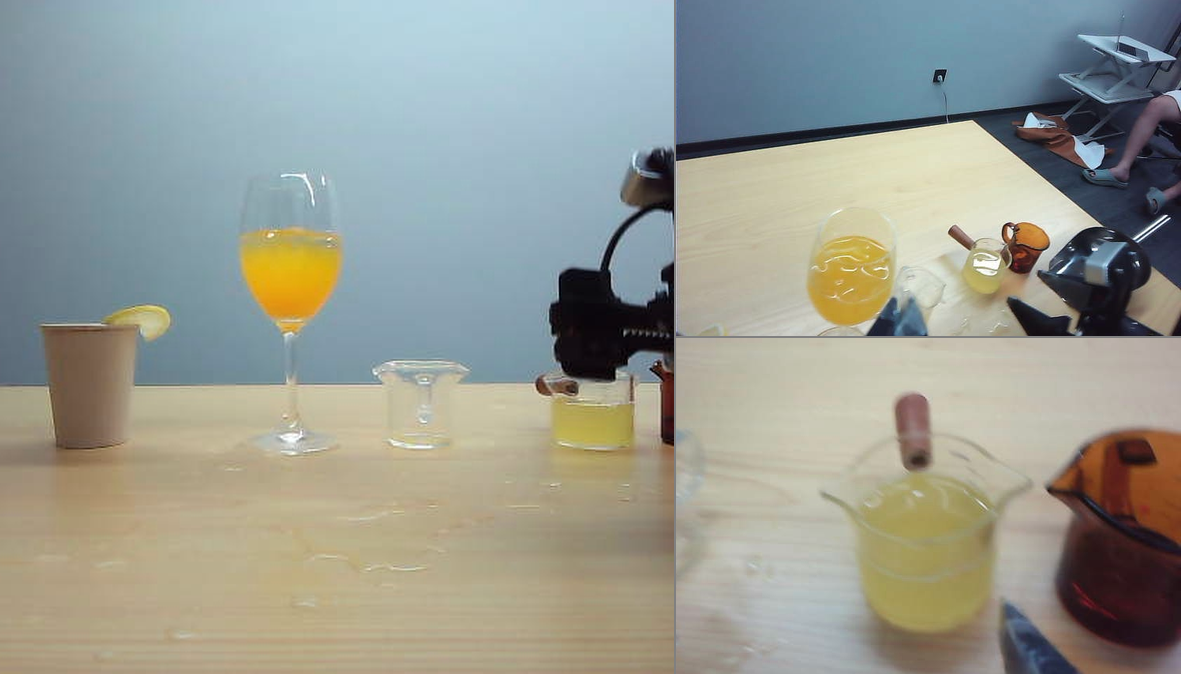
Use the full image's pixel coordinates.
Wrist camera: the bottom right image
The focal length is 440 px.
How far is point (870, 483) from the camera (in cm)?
24.3
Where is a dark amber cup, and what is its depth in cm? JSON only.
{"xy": [1122, 540], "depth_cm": 13.0}
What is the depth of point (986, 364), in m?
0.334
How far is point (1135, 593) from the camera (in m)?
0.145
